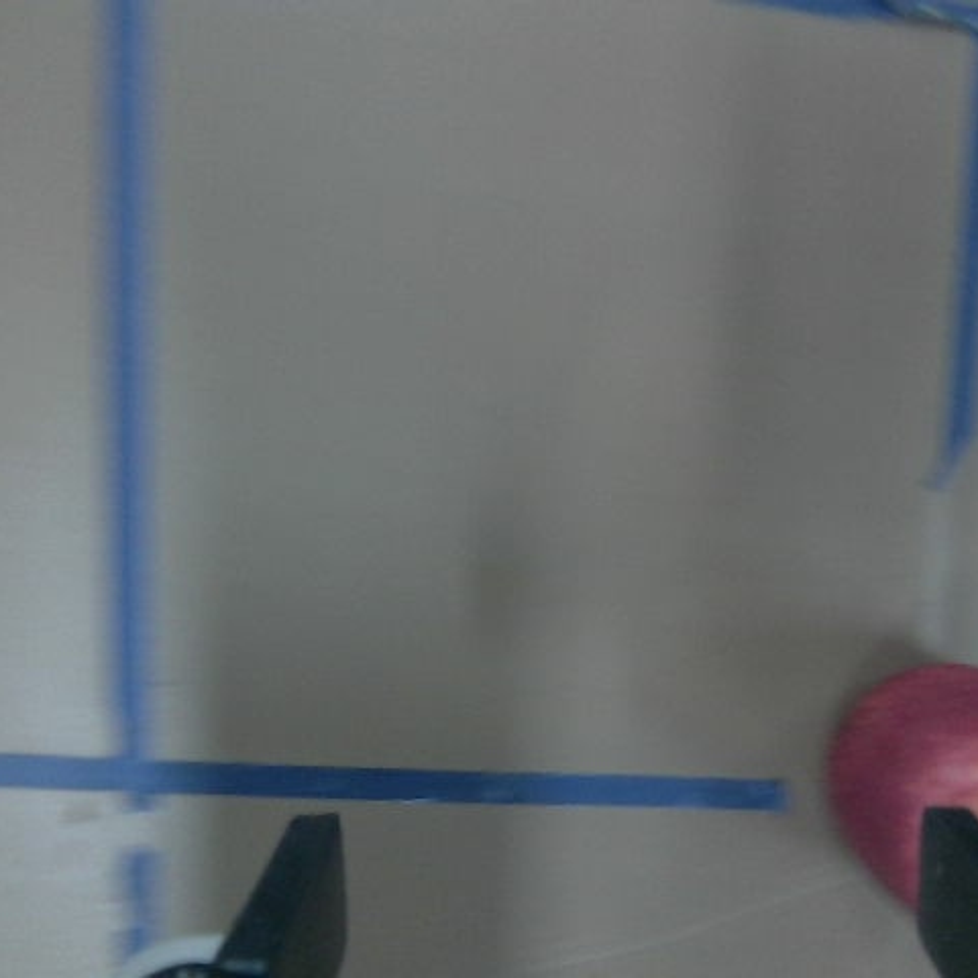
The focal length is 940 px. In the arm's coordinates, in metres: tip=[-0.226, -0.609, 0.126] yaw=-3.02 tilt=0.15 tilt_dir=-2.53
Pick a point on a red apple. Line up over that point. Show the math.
Red apple: pixel (942, 734)
Going straight down, the gripper lands at: (537, 662)
Offset right in the picture: about 0.116 m
Offset up in the picture: about -0.021 m
Picture right, in the arm's axes = (cos(yaw), sin(yaw)) = (cos(-3.02), sin(-3.02)) = (-0.993, -0.121)
Picture up, in the arm's axes = (-sin(yaw), cos(yaw)) = (0.121, -0.993)
Move = offset right * picture right + offset up * picture up = 0.116 * (-0.993, -0.121) + (-0.021) * (0.121, -0.993) = (-0.118, 0.007) m
New position = tip + move = (-0.226, -0.609) + (-0.118, 0.007) = (-0.344, -0.602) m
Length of the move = sqrt((-0.118)^2 + 0.007^2) = 0.118 m
Lined up before the move (within 0.02 m)? 0.118 >= 0.02, so no
